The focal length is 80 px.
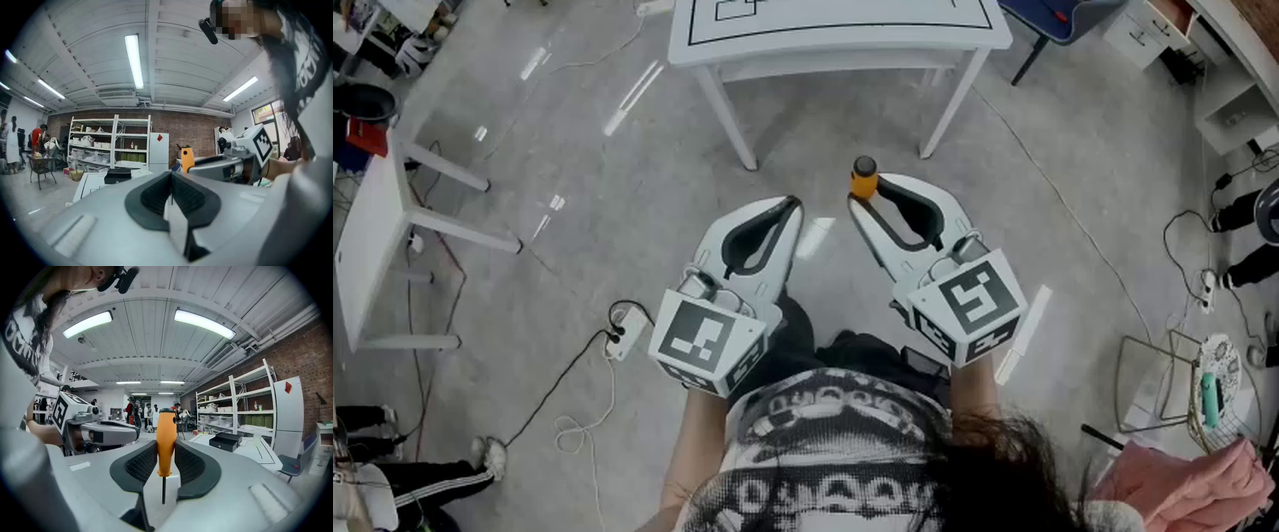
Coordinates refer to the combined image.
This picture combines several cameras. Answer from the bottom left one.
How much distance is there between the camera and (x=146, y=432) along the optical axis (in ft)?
12.589

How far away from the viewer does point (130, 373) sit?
3565 mm

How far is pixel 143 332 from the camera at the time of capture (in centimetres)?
151.8

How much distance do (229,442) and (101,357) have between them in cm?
381.3

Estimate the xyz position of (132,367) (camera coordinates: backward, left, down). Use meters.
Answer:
(-3.075, 1.435, -1.459)

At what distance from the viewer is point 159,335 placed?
1.618m

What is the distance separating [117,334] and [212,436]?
285.5cm

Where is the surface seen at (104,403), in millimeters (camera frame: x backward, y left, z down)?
(-4952, 4501, 187)

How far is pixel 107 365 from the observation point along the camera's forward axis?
7.944ft

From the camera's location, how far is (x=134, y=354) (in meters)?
2.296

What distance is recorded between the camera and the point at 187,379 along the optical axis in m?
4.557

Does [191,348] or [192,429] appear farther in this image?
[192,429]

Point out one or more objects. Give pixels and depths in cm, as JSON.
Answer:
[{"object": "orange-handled screwdriver", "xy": [166, 432], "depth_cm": 10.1}]

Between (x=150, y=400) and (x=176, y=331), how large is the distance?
4.874 meters

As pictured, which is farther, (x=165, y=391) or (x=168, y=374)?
(x=165, y=391)

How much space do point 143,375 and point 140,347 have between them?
1.911 m

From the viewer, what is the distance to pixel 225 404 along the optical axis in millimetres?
2625

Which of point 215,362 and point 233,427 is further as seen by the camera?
point 215,362
